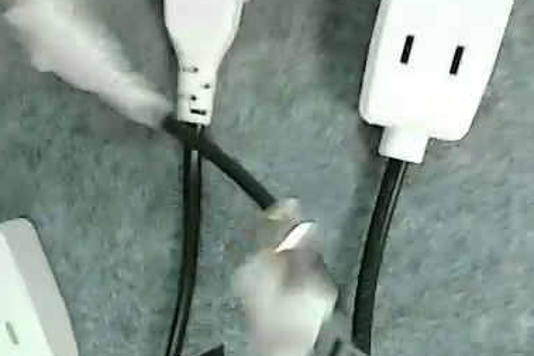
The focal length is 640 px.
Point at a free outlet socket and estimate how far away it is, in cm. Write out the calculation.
Position in the image: (447, 27)
Edges: (375, 21), (496, 58)
Size in pixels = √((496 − 375)² + (58 − 21)²) = 127 px
True size ≈ 3.0 cm
Depth = focal length × true size ÷ size in pixels = 640 × 3.0 ÷ 127 = 15.1 cm
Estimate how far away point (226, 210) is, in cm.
19.0
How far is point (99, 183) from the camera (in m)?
0.20
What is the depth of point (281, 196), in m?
0.19
